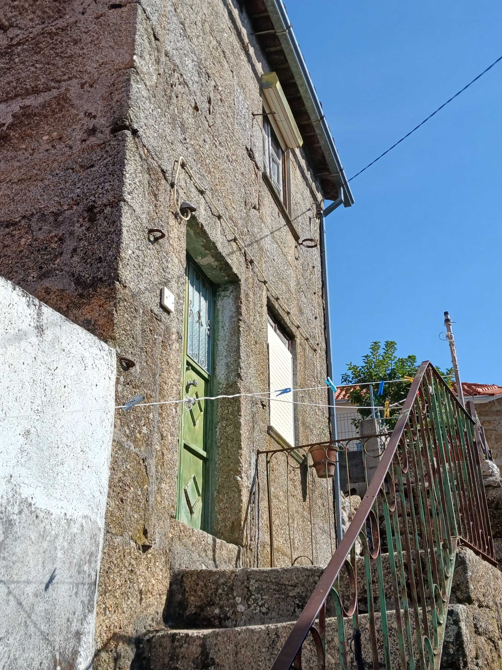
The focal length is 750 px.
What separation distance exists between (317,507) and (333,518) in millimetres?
422

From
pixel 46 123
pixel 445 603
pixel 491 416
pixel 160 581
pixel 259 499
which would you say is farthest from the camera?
pixel 491 416

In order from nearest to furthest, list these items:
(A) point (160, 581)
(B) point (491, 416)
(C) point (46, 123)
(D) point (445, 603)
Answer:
(D) point (445, 603)
(A) point (160, 581)
(C) point (46, 123)
(B) point (491, 416)

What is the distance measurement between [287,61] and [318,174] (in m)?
1.67

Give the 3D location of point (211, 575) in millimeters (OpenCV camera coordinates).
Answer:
(-186, 1146, 3599)

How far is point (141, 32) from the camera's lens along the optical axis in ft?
14.1

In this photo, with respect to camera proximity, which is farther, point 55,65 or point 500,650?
point 55,65

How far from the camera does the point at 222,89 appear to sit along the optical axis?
18.5ft

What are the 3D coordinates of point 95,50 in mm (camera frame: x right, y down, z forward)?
(-871, -1590, 4268)

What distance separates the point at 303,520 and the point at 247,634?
9.86ft

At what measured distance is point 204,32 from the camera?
5.41 meters

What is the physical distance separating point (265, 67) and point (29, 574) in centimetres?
558

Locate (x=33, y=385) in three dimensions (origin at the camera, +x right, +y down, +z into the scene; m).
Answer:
(-0.79, 0.18, 2.79)

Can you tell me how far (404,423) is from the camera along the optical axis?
108 inches

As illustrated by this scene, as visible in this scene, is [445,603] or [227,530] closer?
[445,603]

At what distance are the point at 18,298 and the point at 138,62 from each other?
78.9 inches

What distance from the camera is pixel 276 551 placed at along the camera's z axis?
5.13 meters

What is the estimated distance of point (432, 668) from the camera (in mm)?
2399

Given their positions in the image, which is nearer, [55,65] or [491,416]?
[55,65]

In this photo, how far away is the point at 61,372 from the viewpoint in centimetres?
297

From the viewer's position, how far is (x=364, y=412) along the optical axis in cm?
1548

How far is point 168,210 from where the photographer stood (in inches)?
166

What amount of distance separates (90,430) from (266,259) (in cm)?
322
